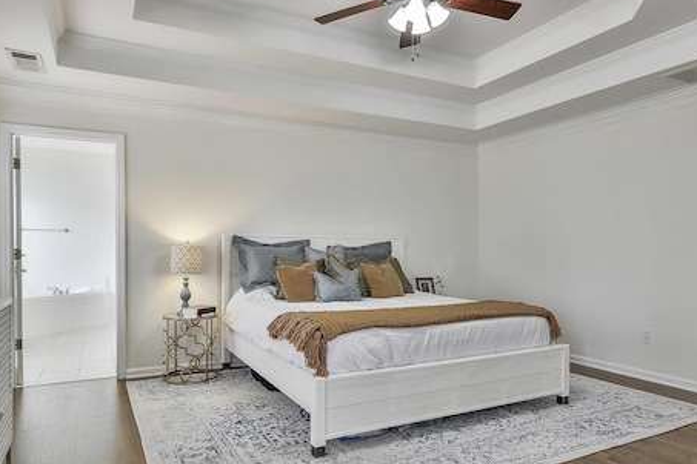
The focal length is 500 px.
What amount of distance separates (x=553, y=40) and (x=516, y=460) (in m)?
3.09

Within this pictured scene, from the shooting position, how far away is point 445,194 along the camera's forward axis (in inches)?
236

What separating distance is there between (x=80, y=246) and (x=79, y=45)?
454 centimetres

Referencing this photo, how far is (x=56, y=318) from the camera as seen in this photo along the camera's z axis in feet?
20.6

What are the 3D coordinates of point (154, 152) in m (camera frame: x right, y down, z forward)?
(-1.72, -0.70, 4.41)

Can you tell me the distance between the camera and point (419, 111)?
196 inches

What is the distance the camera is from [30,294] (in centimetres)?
687

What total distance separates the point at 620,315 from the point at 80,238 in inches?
278

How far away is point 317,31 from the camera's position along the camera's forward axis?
3878 mm

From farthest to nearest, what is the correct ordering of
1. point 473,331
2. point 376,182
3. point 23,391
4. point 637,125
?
1. point 376,182
2. point 637,125
3. point 23,391
4. point 473,331

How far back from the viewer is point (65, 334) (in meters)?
6.32

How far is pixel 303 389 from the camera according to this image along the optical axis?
9.20ft

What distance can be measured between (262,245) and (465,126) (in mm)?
2452

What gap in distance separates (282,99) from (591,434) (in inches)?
134

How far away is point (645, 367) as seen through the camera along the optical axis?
14.4ft

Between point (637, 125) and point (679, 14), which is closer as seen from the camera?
point (679, 14)

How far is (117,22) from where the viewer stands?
3336mm

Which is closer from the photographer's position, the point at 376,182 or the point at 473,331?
the point at 473,331

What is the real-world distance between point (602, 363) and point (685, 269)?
1.16 metres

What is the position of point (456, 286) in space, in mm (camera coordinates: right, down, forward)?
(1296, 667, 6028)

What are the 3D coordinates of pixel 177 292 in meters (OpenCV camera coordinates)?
(-1.55, 0.55, 4.45)

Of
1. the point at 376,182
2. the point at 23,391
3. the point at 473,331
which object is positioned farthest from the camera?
the point at 376,182

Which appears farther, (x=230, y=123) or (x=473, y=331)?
(x=230, y=123)
